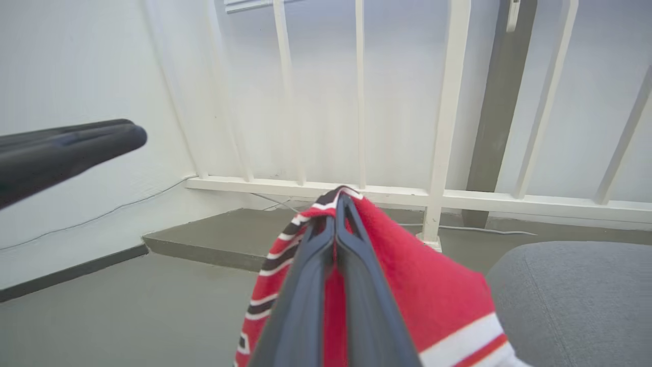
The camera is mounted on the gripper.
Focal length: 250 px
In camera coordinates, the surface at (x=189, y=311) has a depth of 71.6 cm.
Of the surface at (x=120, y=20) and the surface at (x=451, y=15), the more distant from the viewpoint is the surface at (x=120, y=20).
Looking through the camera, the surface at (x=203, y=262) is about 89.2 cm away.
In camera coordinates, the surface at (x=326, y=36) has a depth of 78.4 cm.
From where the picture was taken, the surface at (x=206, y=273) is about 84.5 cm away.
